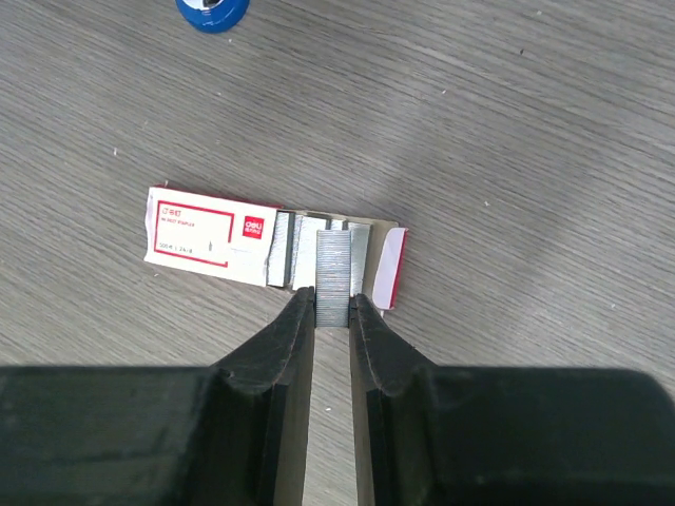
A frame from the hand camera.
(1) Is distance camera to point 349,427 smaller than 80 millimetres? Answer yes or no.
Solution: No
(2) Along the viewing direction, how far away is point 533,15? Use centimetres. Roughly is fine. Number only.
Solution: 17
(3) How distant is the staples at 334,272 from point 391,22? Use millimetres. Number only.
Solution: 120
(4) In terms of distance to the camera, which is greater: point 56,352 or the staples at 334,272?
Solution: point 56,352
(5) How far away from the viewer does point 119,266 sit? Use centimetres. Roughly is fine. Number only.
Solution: 23
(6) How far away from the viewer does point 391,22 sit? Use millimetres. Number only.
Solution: 185
